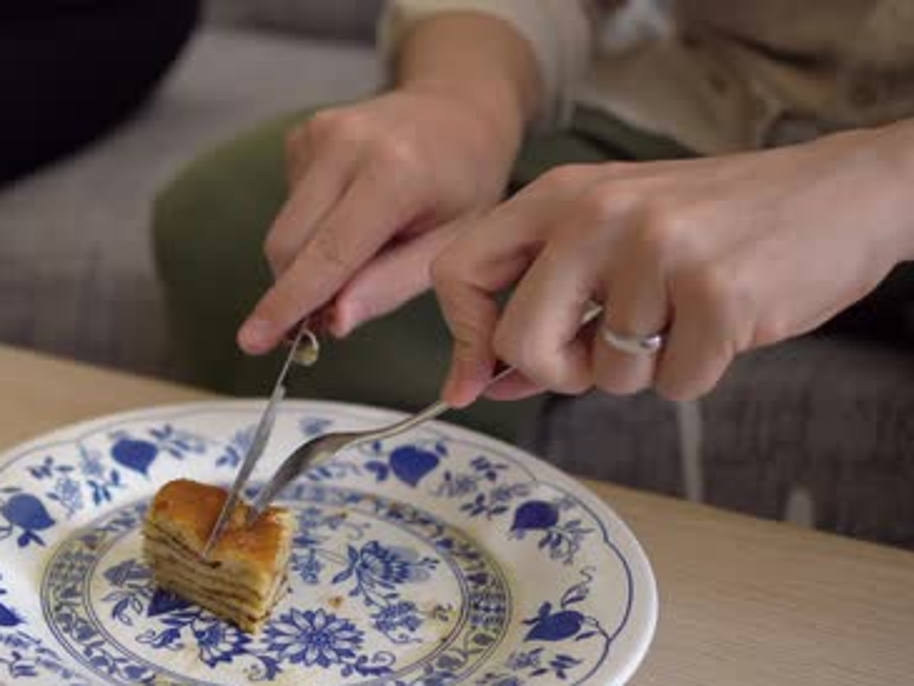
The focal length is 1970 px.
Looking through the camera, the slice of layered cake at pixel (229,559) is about sixty-one centimetres away.
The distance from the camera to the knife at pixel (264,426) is sixty-eight centimetres.
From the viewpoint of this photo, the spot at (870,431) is eighty-one centimetres away.
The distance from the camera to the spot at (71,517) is sixty-eight centimetres.
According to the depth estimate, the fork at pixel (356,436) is sixty-six centimetres from the camera.
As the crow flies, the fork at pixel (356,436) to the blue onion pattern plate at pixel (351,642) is eight centimetres.
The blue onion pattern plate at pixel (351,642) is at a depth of sixty-one centimetres.
